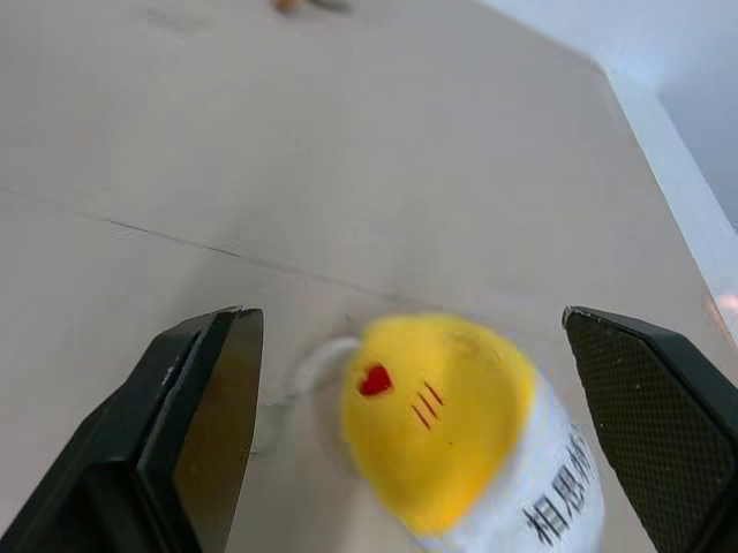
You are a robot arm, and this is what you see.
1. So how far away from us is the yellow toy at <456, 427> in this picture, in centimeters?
13.1 centimeters.
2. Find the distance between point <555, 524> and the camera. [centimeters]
12.5 centimeters.
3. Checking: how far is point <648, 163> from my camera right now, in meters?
0.424 meters.
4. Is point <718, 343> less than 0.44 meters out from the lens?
Yep.
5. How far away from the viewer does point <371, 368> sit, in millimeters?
149 millimeters.
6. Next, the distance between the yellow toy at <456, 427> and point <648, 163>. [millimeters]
409 millimeters.
